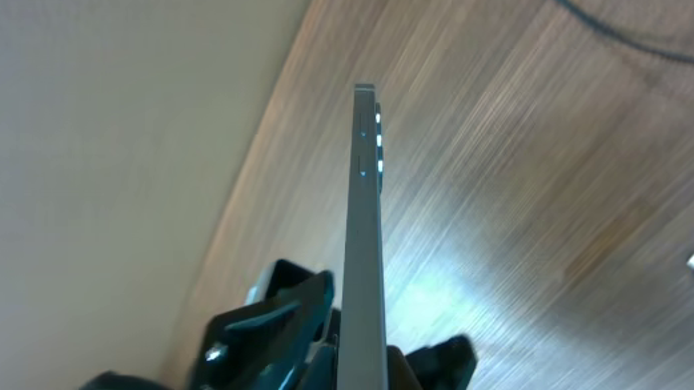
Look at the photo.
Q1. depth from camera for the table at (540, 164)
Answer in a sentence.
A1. I'd say 342 millimetres.

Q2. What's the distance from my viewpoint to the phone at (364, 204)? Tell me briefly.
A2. Somewhere near 108 millimetres.

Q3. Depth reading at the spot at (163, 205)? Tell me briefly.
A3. Looks like 563 millimetres.

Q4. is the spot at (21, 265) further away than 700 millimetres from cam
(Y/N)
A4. N.

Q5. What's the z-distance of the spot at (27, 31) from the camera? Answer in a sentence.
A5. The camera is 340 millimetres from the spot at (27, 31).

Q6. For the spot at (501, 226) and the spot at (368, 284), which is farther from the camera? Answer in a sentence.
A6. My answer is the spot at (501, 226).

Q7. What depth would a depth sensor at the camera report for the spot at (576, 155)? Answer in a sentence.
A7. Its depth is about 324 millimetres.

